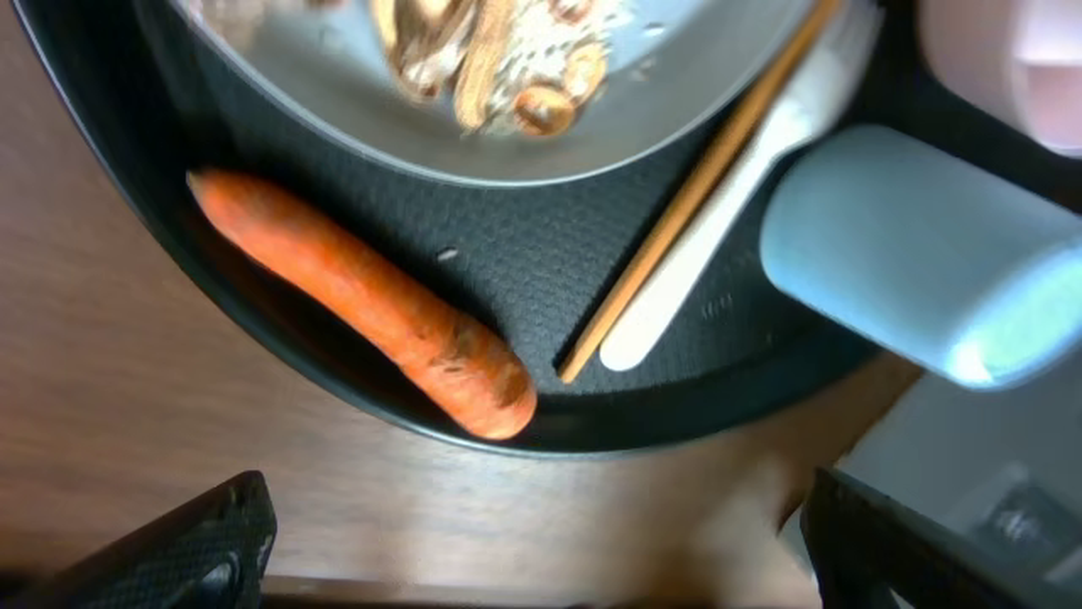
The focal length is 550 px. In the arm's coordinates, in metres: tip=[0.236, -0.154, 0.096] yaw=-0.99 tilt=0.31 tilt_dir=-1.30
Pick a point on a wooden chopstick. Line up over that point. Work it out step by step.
Wooden chopstick: at (737, 129)
Where the gripper would land: (445, 239)
Error right in the picture ≈ 0.105 m
Error up in the picture ≈ 0.031 m
Picture right, in the arm's axes = (cos(yaw), sin(yaw)) = (cos(-0.99), sin(-0.99)) = (0.549, -0.836)
Picture up, in the arm's axes = (-sin(yaw), cos(yaw)) = (0.836, 0.549)
Move = error right × picture right + error up × picture up = 0.105 × (0.549, -0.836) + 0.031 × (0.836, 0.549) = (0.084, -0.071) m
Goal = tip + move = (0.236, -0.154) + (0.084, -0.071) = (0.320, -0.225) m
Distance to move = √(0.084² + (-0.071)²) = 0.110 m
Lined up to begin with (within 0.02 m)? 0.110 ≥ 0.02, so no
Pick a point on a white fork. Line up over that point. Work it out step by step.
White fork: at (808, 107)
Where the gripper would land: (445, 239)
Error right in the picture ≈ 0.130 m
Error up in the picture ≈ 0.039 m
Picture right, in the arm's axes = (cos(yaw), sin(yaw)) = (cos(-0.99), sin(-0.99)) = (0.549, -0.836)
Picture up, in the arm's axes = (-sin(yaw), cos(yaw)) = (0.836, 0.549)
Move = error right × picture right + error up × picture up = 0.130 × (0.549, -0.836) + 0.039 × (0.836, 0.549) = (0.104, -0.087) m
Goal = tip + move = (0.236, -0.154) + (0.104, -0.087) = (0.340, -0.241) m
Distance to move = √(0.104² + (-0.087)²) = 0.136 m
Lined up to begin with (within 0.02 m)? 0.136 ≥ 0.02, so no
